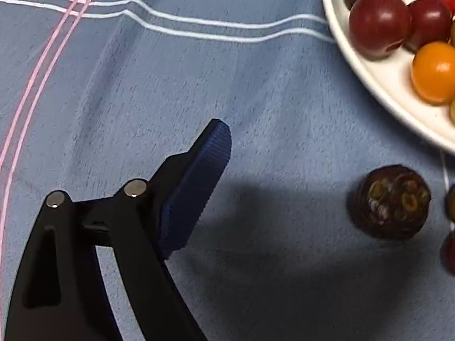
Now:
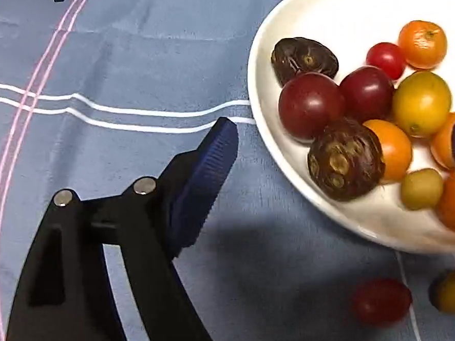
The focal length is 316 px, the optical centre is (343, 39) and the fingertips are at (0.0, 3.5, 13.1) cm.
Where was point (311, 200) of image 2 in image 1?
[378, 97]
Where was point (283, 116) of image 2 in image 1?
[354, 26]
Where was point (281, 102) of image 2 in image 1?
[352, 14]
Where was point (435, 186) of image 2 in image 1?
out of view
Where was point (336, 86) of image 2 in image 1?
[405, 5]
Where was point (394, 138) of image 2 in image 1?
[451, 59]
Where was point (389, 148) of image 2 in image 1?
[445, 67]
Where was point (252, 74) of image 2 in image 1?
out of view
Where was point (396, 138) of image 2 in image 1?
[452, 59]
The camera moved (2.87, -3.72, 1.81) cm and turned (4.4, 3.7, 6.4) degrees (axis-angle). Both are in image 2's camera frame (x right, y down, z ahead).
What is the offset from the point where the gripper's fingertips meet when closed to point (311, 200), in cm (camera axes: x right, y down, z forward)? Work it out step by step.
Match in image 1: (378, 97)
Lens distortion: too large to triangulate
Depth by eye: about 13.8 cm
Right of the camera: about -1.6 cm
Down from the camera: about 7.7 cm
From the fingertips = (right, down, depth) - fingertips = (-1.6, 7.7, 13.8) - (0.0, 3.5, 13.1) = (-1.6, 4.2, 0.7) cm
Between the fingers? no
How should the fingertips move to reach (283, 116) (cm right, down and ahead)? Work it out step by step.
Match in image 1: (354, 26)
Lens distortion: small
With the camera's turn undone = (354, 26) rotated by (-4.4, -3.7, -6.4) degrees = (333, 50)
Shift in y = 50 - 116 = -66 px
Pixels from centre = 50 - 39 = 11 px
Depth = (focal length * move down - pixels from centre * move ahead) / shift = (316 * (-3.72) - 11 * 1.81) / (-66) = (-1175.52 - 19.91) / (-66) = -1195.43 / (-66) = 18.1 cm
Right of the camera: about -3.6 cm
Down from the camera: about 4.6 cm
From the fingertips = (right, down, depth) - fingertips = (-3.6, 4.6, 18.1) - (0.0, 3.5, 13.1) = (-3.6, 1.1, 5.0) cm
Between the fingers? no
